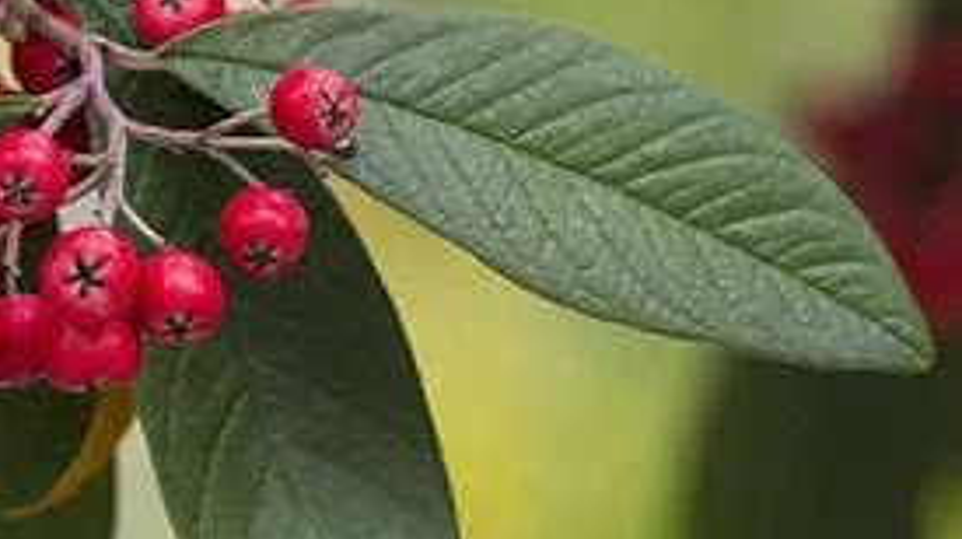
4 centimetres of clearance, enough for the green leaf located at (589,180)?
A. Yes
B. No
A
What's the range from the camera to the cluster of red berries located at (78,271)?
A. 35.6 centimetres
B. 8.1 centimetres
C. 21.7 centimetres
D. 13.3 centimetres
A
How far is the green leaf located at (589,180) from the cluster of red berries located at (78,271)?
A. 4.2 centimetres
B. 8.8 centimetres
A
